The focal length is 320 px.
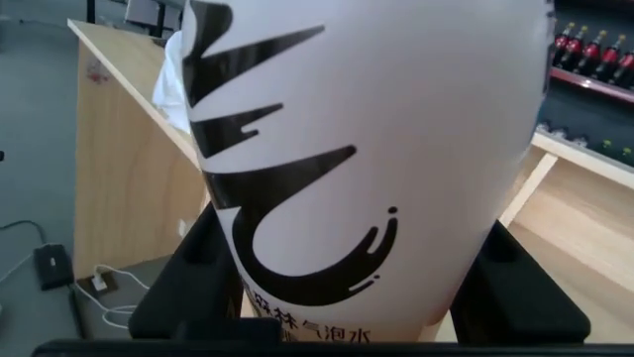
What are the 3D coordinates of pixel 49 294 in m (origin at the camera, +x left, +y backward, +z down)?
(1.022, -1.251, 0.459)

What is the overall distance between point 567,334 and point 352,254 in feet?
0.152

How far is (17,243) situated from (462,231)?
6.181 feet

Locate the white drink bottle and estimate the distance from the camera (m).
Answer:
[367, 149], 0.051 m

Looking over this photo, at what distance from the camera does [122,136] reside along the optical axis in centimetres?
117.4

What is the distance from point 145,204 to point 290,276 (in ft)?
4.819

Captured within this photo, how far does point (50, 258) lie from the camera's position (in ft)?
4.458

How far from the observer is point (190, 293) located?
73mm

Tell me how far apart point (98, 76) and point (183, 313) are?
4.076 ft

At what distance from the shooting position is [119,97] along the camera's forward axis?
1.110 metres

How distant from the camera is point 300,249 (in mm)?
62

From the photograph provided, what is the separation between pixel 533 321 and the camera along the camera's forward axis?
0.066m

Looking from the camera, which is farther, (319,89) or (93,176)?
(93,176)

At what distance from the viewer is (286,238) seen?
0.061 metres

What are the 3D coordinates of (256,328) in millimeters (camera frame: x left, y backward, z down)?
(11, -62, 29)

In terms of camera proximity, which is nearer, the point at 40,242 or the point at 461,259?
the point at 461,259

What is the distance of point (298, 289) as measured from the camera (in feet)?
0.222

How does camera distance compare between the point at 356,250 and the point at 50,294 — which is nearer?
the point at 356,250
